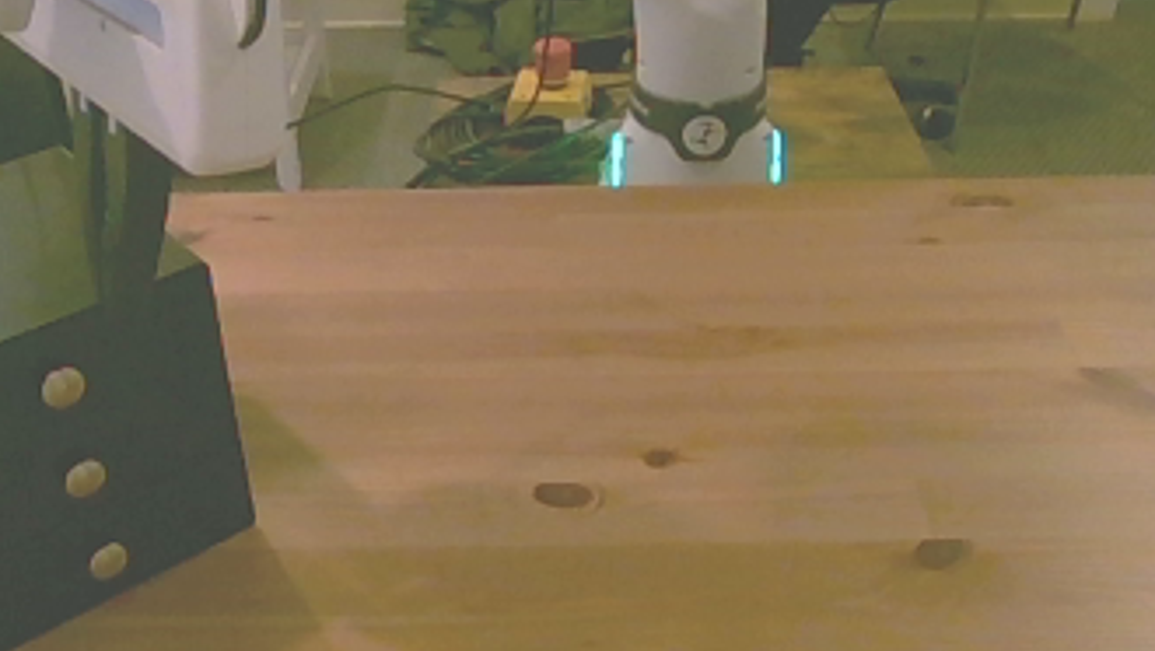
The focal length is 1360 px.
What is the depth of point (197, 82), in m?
0.455
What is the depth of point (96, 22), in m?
0.507
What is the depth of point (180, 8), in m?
0.451
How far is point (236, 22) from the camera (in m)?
0.454
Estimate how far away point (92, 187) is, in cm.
56.0
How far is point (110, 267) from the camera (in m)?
0.566
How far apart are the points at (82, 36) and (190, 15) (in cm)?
9.2
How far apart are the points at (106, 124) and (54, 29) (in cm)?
4.4
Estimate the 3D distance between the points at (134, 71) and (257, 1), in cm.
6.8
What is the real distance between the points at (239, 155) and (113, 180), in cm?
9.3
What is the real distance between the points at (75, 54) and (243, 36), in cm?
10.7
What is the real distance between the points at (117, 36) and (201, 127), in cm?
6.4
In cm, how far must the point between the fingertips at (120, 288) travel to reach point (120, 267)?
2.0
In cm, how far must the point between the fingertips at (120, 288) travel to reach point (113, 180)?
6.4
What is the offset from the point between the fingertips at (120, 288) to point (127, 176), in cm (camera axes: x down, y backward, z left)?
-4.5, 4.3, -1.5
